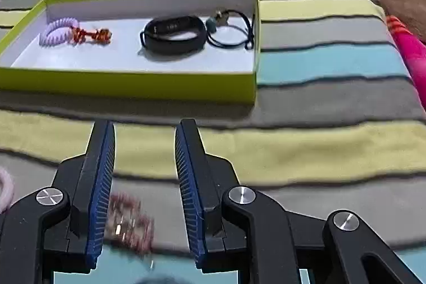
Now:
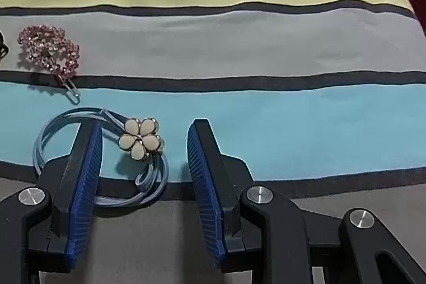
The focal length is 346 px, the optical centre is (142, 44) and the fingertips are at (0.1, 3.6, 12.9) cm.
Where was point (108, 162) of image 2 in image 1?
out of view
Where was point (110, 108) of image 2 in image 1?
[179, 277]
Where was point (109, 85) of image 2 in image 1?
[179, 256]
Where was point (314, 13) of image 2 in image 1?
[354, 188]
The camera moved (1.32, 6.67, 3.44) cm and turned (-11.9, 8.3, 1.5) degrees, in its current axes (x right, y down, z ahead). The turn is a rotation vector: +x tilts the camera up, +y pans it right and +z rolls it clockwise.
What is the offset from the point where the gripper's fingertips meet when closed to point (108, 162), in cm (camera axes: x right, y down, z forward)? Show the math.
Match in image 1: out of view, so can't triangulate
Estimated depth ≈ 13.5 cm
Right of the camera ≈ -1.4 cm
Down from the camera ≈ 4.8 cm
From the fingertips = (right, down, depth) - fingertips = (-1.4, 4.8, 13.5) - (0.1, 3.6, 12.9) = (-1.5, 1.2, 0.6) cm
Would the fingertips close on that exact spot? maybe
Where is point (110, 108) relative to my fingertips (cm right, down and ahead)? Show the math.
Match in image 1: (179, 277)
Lens distortion: too large to triangulate
Estimated depth ≈ 15.4 cm
Right of the camera = (x - centre x) · depth / focal length = (110 - 142) · 15.4 / 346 = -1.4 cm
Down from the camera = (y - centre y) · depth / focal length = (108 - 44) · 15.4 / 346 = 2.8 cm
From the fingertips = (right, down, depth) - fingertips = (-1.4, 2.8, 15.4) - (0.1, 3.6, 12.9) = (-1.5, -0.8, 2.5) cm
Would the fingertips close on that exact spot? no
